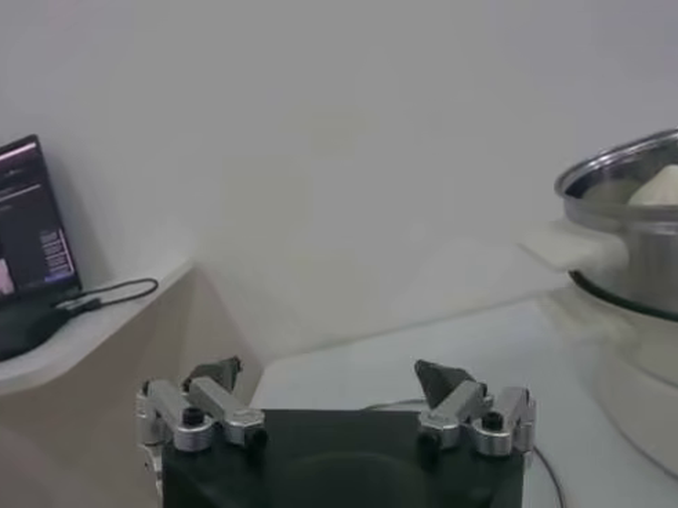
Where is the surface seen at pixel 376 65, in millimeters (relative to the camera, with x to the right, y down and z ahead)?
(51, -260, 631)

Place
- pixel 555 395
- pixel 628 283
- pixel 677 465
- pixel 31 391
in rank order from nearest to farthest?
pixel 628 283 < pixel 677 465 < pixel 555 395 < pixel 31 391

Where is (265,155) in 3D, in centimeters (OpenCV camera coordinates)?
(-11.0, -14.7, 67.3)

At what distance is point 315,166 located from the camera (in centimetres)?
67.1

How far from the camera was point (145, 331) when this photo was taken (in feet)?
2.503

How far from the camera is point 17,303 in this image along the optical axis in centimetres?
70.4

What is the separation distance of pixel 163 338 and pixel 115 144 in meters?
0.329

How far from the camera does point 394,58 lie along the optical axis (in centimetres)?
62.7

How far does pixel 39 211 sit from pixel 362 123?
52.1cm

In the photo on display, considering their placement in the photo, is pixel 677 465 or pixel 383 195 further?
pixel 383 195

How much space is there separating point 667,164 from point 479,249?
27.5 centimetres

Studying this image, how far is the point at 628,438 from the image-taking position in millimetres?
389

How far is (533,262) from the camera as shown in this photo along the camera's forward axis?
0.679 meters

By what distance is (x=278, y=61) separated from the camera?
0.639 metres

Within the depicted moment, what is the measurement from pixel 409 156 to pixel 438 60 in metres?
0.133

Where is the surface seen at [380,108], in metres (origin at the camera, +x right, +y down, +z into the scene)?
(0.057, -0.205, 0.644)

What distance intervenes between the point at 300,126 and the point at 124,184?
0.971ft

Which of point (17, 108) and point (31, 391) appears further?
point (31, 391)

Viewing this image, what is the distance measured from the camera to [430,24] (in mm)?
614

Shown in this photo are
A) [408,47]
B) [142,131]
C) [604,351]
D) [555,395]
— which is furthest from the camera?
[142,131]

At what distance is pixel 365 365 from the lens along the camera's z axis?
644 millimetres

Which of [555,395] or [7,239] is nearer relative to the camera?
[555,395]

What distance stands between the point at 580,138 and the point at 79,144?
74.1 cm
